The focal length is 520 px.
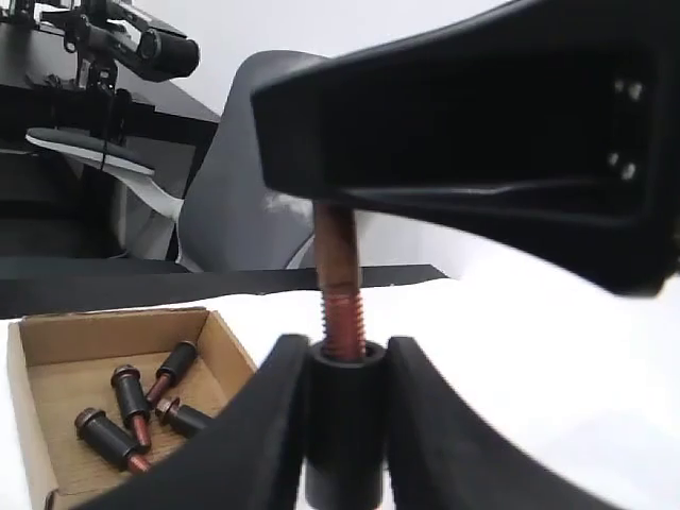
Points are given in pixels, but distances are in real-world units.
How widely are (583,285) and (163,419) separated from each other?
0.570 m

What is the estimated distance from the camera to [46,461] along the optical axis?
0.918ft

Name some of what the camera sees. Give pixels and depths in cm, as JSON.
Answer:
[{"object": "cardboard box", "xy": [107, 317], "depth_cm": 41.3}, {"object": "white table", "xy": [553, 404], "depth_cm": 58.9}, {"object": "bolt", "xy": [338, 278], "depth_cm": 10.8}, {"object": "black sleeve", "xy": [342, 447], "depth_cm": 10.7}]

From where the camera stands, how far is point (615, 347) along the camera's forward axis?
0.681 metres

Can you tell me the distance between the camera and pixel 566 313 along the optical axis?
73.0 centimetres

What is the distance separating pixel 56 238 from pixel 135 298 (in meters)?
1.611

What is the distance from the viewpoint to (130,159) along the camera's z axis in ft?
3.816

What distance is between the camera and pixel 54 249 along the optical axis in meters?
1.840

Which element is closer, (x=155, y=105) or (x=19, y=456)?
(x=19, y=456)

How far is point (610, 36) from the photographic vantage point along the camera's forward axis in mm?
74

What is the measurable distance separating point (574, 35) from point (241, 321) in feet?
1.623

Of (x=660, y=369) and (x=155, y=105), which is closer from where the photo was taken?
(x=660, y=369)

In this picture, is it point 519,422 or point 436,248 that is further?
point 436,248

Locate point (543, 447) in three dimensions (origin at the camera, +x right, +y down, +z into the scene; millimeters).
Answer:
(194, 207, 508)

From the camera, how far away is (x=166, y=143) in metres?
1.320

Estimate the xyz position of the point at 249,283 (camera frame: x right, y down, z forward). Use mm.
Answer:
(-109, 60, 622)

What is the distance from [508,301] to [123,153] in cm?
86.2

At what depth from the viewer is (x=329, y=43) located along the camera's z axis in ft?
3.618
